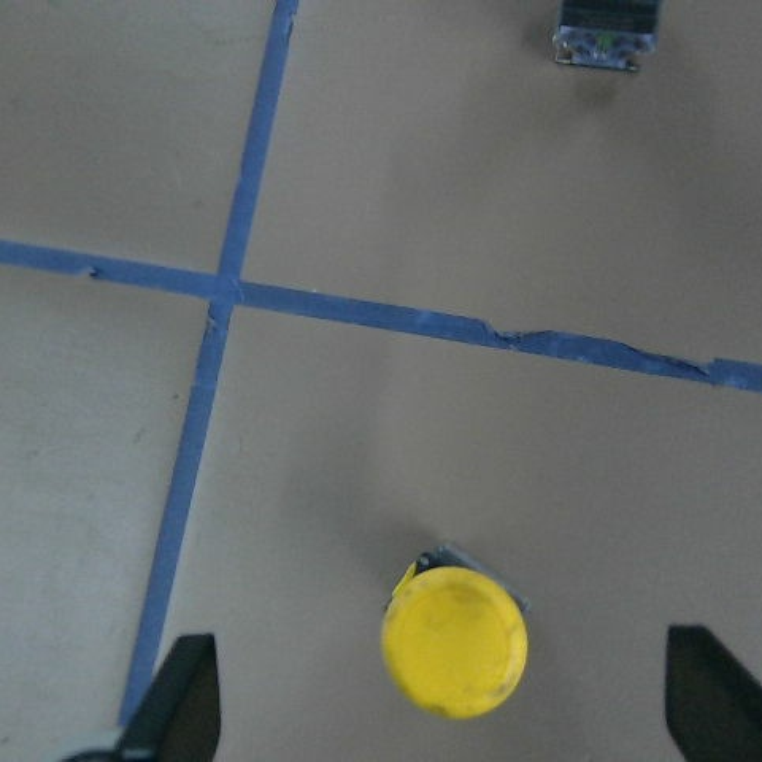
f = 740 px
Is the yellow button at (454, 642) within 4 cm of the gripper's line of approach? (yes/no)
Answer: yes
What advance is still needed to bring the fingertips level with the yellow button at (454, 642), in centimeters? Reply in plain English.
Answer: 5.1 cm in the pointing direction.
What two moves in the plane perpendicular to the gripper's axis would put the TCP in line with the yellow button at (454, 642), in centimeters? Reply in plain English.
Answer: Move the gripper 0.9 cm right and 2.3 cm down.
